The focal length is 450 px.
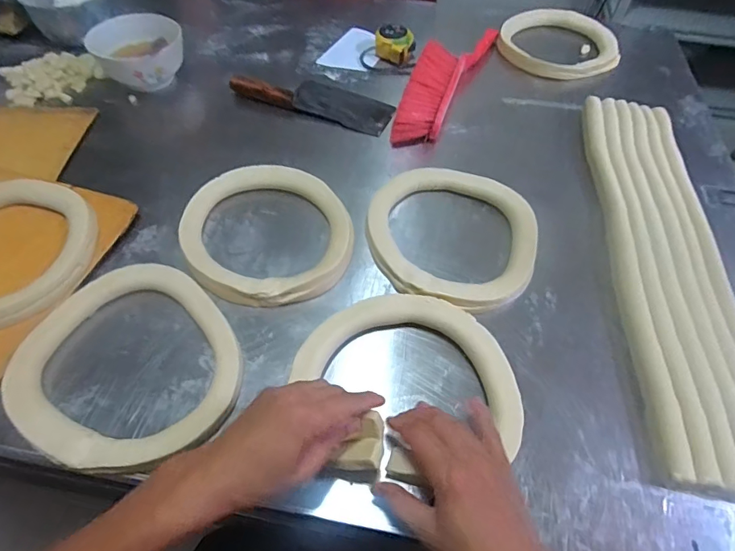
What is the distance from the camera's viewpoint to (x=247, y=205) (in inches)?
25.14

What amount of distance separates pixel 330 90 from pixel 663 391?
0.676m

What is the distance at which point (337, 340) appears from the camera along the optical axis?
487 millimetres

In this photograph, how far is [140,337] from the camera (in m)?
0.506

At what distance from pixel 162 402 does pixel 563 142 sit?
693 millimetres

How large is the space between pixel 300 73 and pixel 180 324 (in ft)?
1.794

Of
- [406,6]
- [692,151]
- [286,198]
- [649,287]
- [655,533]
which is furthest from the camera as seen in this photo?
[406,6]

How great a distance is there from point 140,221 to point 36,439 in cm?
30.1

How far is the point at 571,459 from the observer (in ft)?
1.445

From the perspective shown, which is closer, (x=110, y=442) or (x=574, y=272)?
(x=110, y=442)

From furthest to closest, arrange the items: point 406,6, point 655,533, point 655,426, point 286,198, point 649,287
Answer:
point 406,6 → point 286,198 → point 649,287 → point 655,426 → point 655,533

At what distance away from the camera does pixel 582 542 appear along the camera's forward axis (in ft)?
1.301

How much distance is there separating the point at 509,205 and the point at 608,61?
1.667ft

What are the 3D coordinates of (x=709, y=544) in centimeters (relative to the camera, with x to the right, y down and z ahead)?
(30.6, 24.0, 39.9)

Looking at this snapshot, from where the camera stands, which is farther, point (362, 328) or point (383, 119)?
point (383, 119)

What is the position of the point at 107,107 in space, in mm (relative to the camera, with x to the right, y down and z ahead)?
(-446, -289, 767)

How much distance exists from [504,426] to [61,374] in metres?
0.469

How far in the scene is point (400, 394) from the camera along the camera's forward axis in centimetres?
47.6

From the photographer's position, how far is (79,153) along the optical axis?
2.314ft

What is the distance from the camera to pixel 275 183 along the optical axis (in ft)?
2.090

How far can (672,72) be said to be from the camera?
859 mm

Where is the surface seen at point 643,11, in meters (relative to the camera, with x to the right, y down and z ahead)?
(1.181, -1.130, 1.913)
